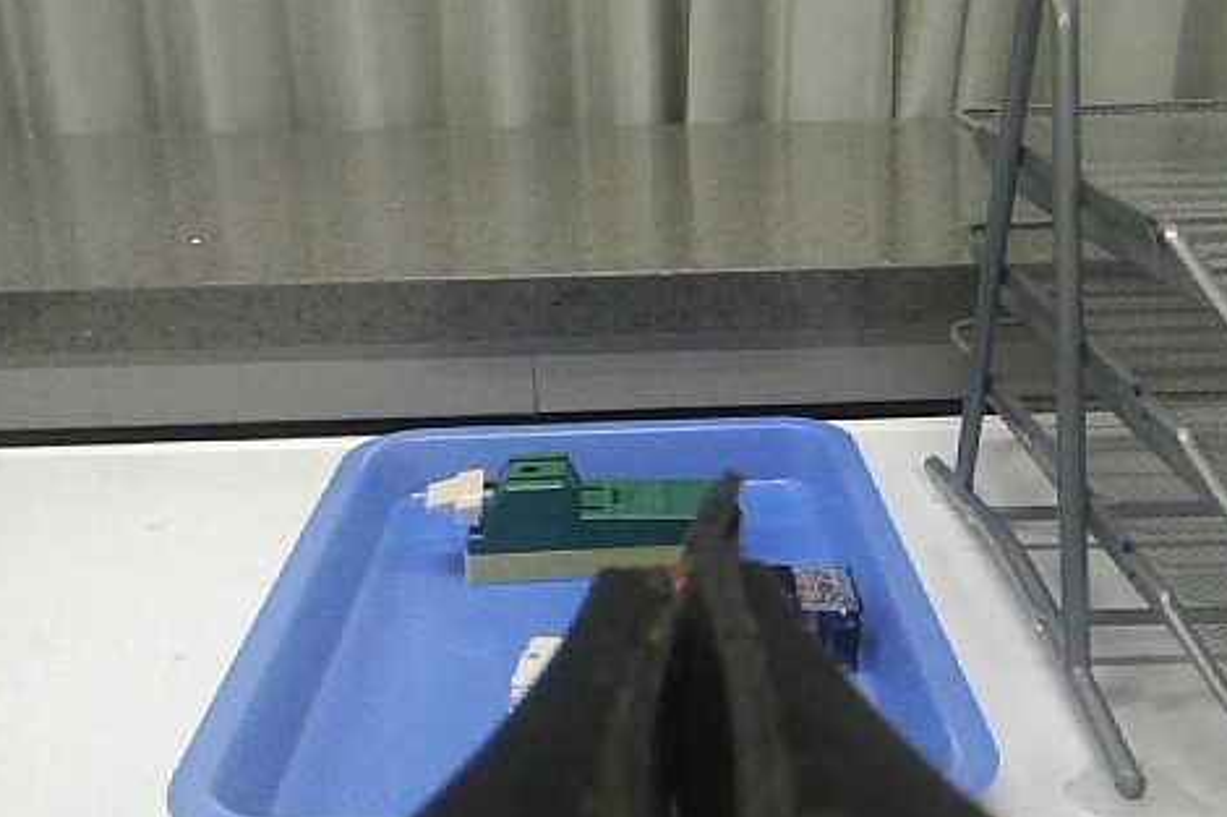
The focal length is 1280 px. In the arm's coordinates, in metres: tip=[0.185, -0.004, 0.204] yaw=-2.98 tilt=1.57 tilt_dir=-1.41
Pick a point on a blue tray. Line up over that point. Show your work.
Blue tray: pixel (311, 700)
Where the gripper would land: below the image
Gap right in the image ~ -0.114 m
Gap up in the image ~ 0.300 m
Image right, in the arm's axes = (cos(yaw), sin(yaw)) = (cos(-2.98), sin(-2.98)) = (-0.987, -0.161)
Image up, in the arm's axes = (-sin(yaw), cos(yaw)) = (0.161, -0.987)
Move = gap right * image right + gap up * image up = -0.114 * (-0.987, -0.161) + 0.300 * (0.161, -0.987) = (0.161, -0.278) m
New position = tip + move = (0.185, -0.004) + (0.161, -0.278) = (0.346, -0.282) m
Distance to move = sqrt(0.161**2 + (-0.278)**2) = 0.321 m
Lined up before the move (within 0.02 m)? 0.321 >= 0.02, so no
